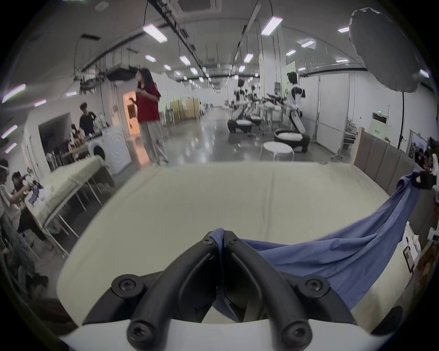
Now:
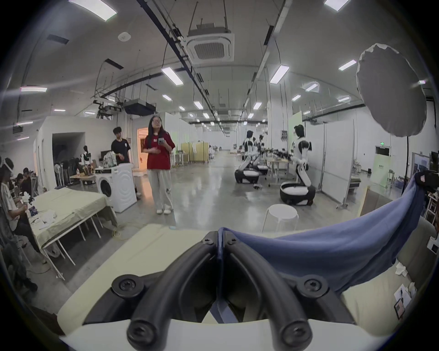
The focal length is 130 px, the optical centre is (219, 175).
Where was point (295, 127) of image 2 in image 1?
[288, 74]
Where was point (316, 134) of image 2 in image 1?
[311, 86]
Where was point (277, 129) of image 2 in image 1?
[269, 81]
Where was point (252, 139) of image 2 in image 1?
[243, 89]
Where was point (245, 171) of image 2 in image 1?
[238, 121]
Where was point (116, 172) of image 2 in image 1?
[107, 134]
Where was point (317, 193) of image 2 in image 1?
[312, 143]
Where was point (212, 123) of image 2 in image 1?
[201, 79]
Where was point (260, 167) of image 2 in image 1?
[254, 118]
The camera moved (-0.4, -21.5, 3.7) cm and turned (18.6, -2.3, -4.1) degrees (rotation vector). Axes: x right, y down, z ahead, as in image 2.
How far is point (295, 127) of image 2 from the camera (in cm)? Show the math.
In image 1: (288, 74)
Lens distortion: too large to triangulate
Depth ≈ 209.8 cm
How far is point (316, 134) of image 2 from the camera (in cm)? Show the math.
In image 1: (311, 86)
Lens distortion: too large to triangulate
Depth ≈ 278.9 cm
